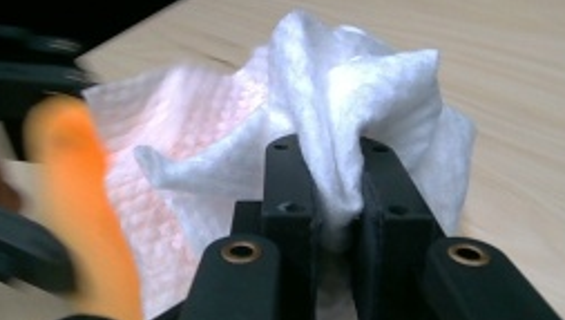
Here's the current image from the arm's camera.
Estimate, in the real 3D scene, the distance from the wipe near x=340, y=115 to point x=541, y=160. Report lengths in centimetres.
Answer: 19.7 cm
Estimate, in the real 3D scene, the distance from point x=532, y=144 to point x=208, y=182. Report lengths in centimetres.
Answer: 21.8 cm
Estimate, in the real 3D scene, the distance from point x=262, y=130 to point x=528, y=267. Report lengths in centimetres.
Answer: 16.3 cm
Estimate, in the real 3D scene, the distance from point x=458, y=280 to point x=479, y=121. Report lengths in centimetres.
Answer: 24.2 cm
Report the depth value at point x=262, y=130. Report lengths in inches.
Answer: 4.0 in
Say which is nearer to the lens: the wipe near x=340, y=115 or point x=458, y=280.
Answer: Point x=458, y=280
